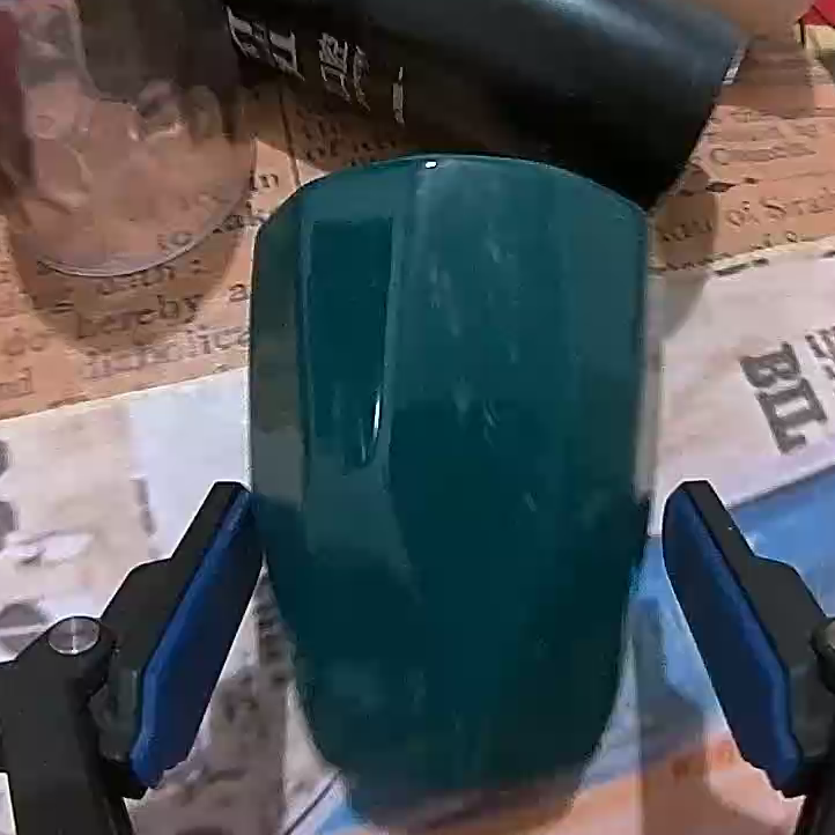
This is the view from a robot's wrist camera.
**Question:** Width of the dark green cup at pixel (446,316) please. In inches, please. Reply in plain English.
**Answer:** The physical width of the dark green cup at pixel (446,316) comes out to 2.3 inches.

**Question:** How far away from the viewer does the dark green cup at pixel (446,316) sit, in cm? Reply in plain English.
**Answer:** Seen from the camera, the dark green cup at pixel (446,316) lies at a depth of 9.2 centimeters.

